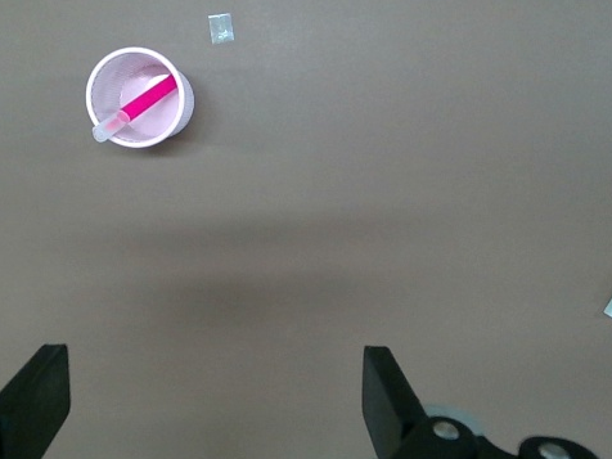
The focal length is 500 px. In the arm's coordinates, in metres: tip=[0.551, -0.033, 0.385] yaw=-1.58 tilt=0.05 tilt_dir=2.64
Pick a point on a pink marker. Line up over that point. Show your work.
Pink marker: pixel (161, 89)
Spot straight below the gripper: (248, 179)
Gap right in the picture ≈ -0.083 m
Gap up in the picture ≈ 0.099 m
Picture right, in the arm's axes = (cos(yaw), sin(yaw)) = (cos(-1.58), sin(-1.58)) = (-0.009, -1.000)
Picture up, in the arm's axes = (-sin(yaw), cos(yaw)) = (1.000, -0.009)
Move = gap right × picture right + gap up × picture up = -0.083 × (-0.009, -1.000) + 0.099 × (1.000, -0.009) = (0.100, 0.082) m
New position = tip + move = (0.551, -0.033) + (0.100, 0.082) = (0.651, 0.049) m
Distance to move = √(0.100² + 0.082²) = 0.129 m
Lined up already (within 0.02 m)? 0.129 ≥ 0.02, so no
